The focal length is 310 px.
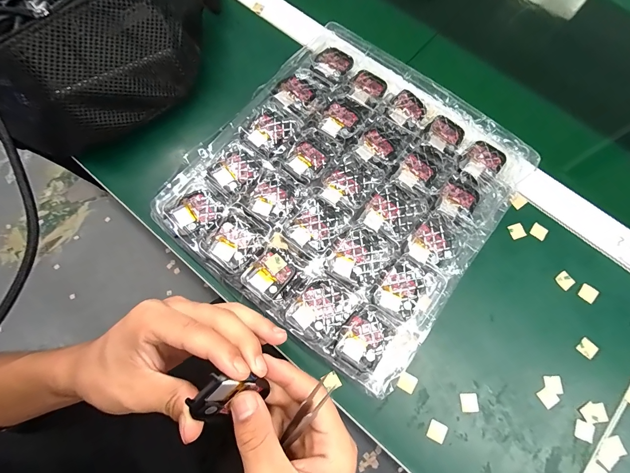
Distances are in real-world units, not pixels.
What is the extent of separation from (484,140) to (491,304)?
0.168 meters

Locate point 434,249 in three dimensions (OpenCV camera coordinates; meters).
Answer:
(0.109, 0.012, 0.276)

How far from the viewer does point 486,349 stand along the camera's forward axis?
0.990 ft

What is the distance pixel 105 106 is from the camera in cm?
31.8

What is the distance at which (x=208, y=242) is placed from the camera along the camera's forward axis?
28.5 cm

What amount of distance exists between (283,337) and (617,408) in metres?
0.324

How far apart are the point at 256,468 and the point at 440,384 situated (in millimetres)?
192

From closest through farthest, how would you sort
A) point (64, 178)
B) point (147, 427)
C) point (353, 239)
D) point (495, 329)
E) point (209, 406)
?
point (209, 406) < point (353, 239) < point (495, 329) < point (147, 427) < point (64, 178)

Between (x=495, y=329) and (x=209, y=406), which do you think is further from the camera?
(x=495, y=329)

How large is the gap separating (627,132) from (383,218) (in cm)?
68.4

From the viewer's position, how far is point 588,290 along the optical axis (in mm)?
313

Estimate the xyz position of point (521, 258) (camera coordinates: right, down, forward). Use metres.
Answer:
(0.221, 0.023, 0.325)

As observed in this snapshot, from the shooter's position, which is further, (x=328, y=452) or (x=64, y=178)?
(x=64, y=178)

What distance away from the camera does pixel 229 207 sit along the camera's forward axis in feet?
0.959

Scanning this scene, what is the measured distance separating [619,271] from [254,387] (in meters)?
0.386

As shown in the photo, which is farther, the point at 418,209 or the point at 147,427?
the point at 147,427

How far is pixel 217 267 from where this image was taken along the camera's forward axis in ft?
0.946

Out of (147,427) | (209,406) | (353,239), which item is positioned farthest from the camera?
(147,427)

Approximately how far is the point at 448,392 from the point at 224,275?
24.0 centimetres

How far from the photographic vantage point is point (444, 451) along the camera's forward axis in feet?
0.902

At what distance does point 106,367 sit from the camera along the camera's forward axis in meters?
0.203

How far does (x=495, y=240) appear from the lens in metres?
0.329

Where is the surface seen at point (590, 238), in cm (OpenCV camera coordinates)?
(29.9, 0.2, 33.0)
